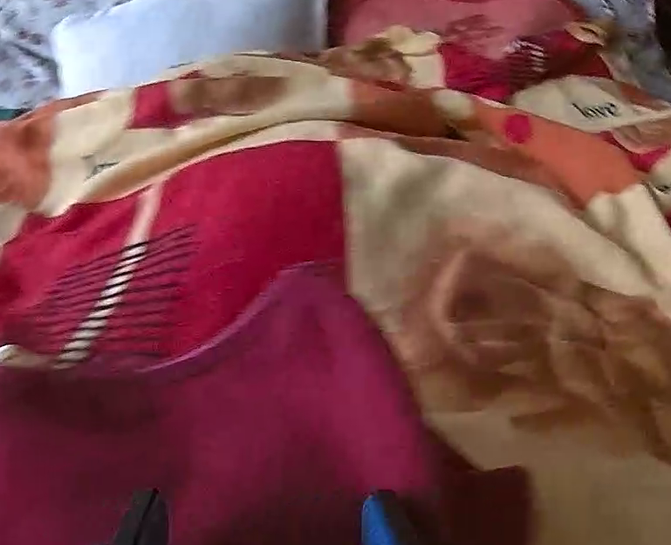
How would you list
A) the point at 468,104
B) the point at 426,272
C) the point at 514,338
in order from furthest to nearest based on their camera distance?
the point at 468,104, the point at 426,272, the point at 514,338

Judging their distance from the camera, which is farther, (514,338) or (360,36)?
(360,36)

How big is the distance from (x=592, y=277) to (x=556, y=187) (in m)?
0.080

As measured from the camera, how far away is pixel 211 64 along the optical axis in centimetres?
43.1

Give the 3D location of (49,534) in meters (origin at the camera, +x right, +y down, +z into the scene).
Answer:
(-0.081, 0.073, 0.123)

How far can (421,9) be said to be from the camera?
672 millimetres

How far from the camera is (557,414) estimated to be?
0.210 metres

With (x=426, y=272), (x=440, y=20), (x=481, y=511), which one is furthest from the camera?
(x=440, y=20)

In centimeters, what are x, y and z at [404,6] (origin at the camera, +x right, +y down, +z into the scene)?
(10.4, -37.2, 67.8)

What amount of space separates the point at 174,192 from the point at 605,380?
27.3cm

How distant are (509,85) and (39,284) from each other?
1.743 feet

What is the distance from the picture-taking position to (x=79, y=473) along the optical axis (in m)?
0.140

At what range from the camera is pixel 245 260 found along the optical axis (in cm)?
27.0

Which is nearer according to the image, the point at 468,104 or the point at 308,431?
the point at 308,431

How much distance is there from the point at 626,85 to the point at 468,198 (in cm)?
45.9

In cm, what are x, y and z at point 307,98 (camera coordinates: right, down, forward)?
(-1.8, -13.4, 39.5)

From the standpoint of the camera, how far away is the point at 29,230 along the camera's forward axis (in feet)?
1.201

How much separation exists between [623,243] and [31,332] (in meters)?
0.354

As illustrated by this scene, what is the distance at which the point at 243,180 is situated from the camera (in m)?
0.317

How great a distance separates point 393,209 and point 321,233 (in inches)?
1.86

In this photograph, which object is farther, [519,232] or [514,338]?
[519,232]

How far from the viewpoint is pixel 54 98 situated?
28.67 inches

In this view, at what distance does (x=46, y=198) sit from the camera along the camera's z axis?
40.2cm
